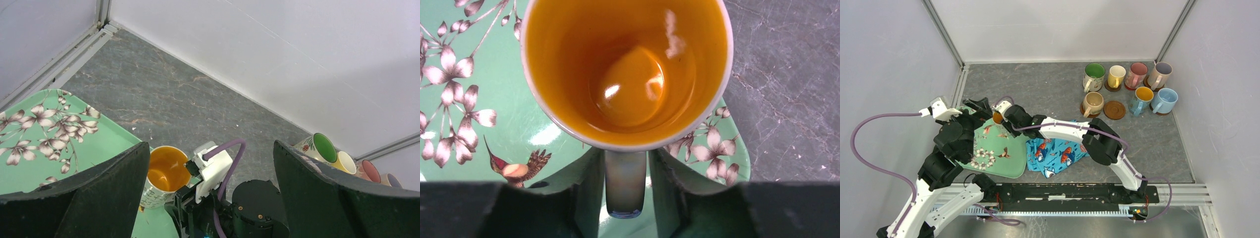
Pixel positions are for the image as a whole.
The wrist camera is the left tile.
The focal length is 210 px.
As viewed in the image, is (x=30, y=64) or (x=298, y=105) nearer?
(x=30, y=64)

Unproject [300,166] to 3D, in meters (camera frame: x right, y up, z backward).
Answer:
(0.042, -0.022, -0.102)

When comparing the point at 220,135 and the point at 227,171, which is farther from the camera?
the point at 220,135

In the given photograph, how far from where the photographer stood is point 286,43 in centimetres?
65.4

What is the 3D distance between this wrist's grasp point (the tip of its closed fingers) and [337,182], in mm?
87

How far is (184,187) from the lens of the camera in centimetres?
30.4

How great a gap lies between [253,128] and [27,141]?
585 mm

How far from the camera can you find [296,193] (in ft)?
0.35

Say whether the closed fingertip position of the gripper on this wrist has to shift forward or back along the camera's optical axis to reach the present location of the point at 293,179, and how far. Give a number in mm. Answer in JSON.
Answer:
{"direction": "back", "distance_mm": 38}

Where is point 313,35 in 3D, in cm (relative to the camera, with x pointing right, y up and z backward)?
(29.2, 24.7, -62.3)

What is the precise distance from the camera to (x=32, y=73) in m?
0.50

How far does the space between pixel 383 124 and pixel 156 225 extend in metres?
0.89

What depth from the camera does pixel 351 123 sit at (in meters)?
0.84

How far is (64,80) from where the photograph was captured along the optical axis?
507 millimetres

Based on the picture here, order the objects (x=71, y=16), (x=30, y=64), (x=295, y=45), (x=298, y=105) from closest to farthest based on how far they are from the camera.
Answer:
(x=30, y=64) → (x=71, y=16) → (x=295, y=45) → (x=298, y=105)

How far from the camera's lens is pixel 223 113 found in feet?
2.28

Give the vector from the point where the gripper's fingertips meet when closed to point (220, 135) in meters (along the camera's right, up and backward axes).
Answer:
(0.024, -0.028, -0.488)

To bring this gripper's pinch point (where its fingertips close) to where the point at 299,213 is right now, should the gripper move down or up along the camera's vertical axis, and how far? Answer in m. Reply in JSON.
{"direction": "down", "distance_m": 0.027}

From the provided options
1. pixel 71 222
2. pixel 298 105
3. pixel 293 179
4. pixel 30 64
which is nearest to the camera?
pixel 71 222

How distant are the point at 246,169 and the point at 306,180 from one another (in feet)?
1.76

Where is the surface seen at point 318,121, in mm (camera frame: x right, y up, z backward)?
(429, -10, -867)

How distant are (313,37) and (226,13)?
0.26m

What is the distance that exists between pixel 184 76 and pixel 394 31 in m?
0.61

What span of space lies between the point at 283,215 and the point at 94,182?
189 mm

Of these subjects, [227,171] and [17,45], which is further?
[17,45]

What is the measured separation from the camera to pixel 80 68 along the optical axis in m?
0.53

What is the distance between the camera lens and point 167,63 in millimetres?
693
